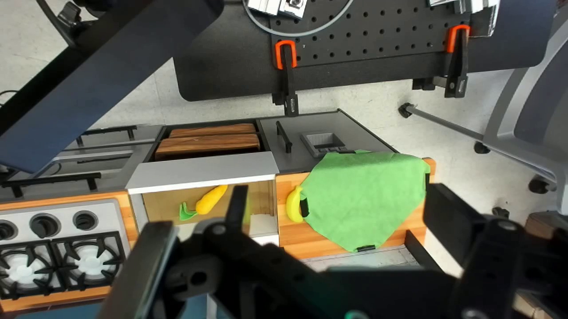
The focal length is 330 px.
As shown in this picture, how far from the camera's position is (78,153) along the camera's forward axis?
1.01 meters

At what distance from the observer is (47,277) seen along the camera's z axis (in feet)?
2.38

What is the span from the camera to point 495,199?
1.78m

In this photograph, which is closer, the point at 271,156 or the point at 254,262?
the point at 254,262

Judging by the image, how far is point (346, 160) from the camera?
817 mm

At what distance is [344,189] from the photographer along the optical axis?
789mm

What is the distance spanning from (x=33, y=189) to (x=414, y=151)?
144.0cm

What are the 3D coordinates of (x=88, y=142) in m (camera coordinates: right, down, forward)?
(-0.638, -0.055, 1.067)

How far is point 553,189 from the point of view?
5.809 feet

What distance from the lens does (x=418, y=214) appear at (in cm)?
88.0

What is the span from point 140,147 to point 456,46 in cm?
89.4

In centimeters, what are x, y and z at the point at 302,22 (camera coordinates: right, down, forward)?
(2.8, -19.9, 47.1)

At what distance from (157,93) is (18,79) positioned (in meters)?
0.43

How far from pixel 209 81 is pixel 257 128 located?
0.69 metres

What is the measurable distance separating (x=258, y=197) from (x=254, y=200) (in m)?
0.02

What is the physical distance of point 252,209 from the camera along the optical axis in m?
0.88

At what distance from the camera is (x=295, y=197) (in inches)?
29.90

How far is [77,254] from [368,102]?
44.88 inches

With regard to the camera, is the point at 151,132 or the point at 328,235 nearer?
the point at 328,235

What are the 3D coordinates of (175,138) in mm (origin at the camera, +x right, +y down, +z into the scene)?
(-358, -71, 1081)

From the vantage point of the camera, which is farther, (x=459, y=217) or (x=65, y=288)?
(x=65, y=288)

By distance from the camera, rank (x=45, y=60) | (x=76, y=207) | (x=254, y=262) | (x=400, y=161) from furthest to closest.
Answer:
(x=45, y=60) → (x=400, y=161) → (x=76, y=207) → (x=254, y=262)

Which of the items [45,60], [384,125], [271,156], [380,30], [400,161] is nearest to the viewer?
[380,30]
